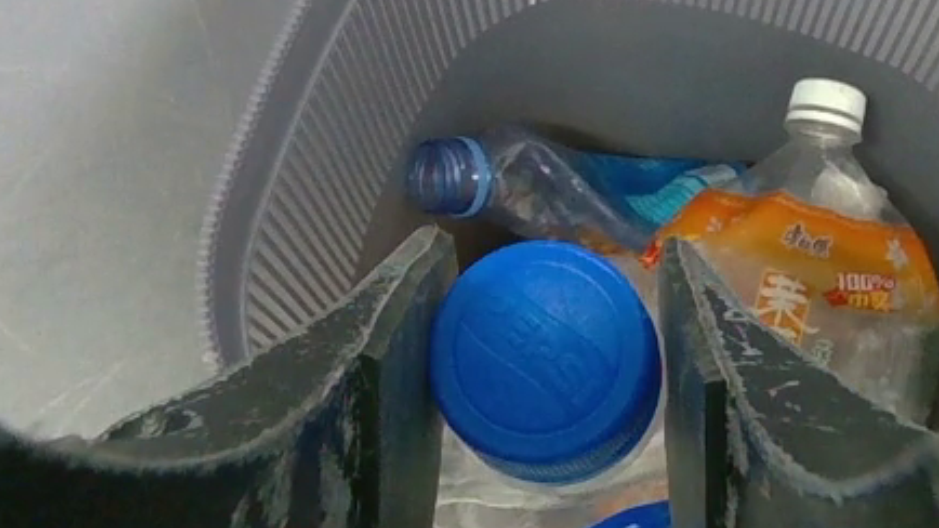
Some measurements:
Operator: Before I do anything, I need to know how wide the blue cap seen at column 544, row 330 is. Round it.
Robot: ~3 centimeters
